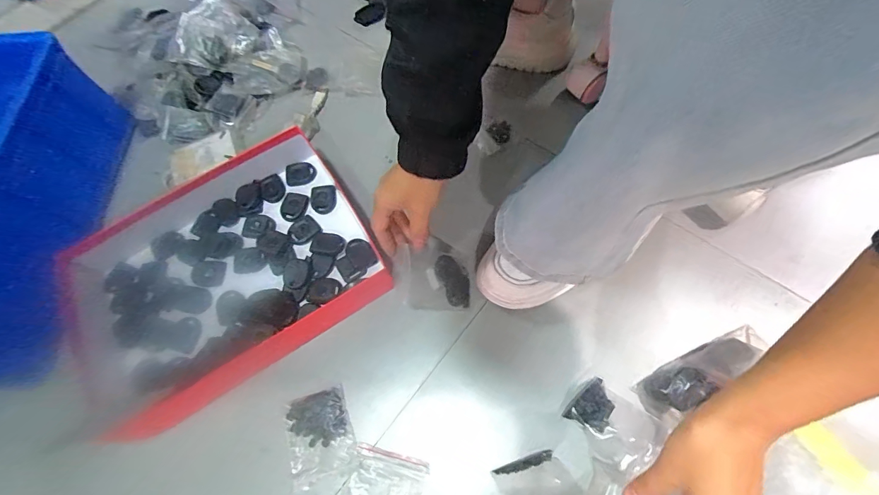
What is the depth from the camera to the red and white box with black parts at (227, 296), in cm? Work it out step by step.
Edge pixels: (76, 360), (353, 204)
Real span across the line of sight ≈ 36.5 cm
Apparent span = √((353 − 76)² + (360 − 204)²) = 318 px
Focal length ≈ 400 px
Depth = focal length × real span ÷ apparent span = 400 × 36.5 ÷ 318 = 45.9 cm
